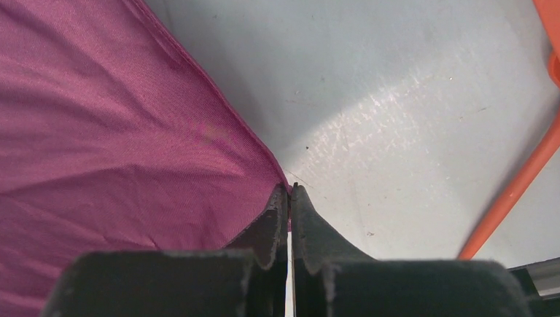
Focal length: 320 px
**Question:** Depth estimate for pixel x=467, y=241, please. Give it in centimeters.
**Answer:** 18.9 cm

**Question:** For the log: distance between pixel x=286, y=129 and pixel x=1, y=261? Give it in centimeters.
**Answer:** 30.6 cm

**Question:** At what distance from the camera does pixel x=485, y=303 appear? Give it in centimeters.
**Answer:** 2.9 cm

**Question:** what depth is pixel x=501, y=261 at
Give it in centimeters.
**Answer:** 19.5 cm

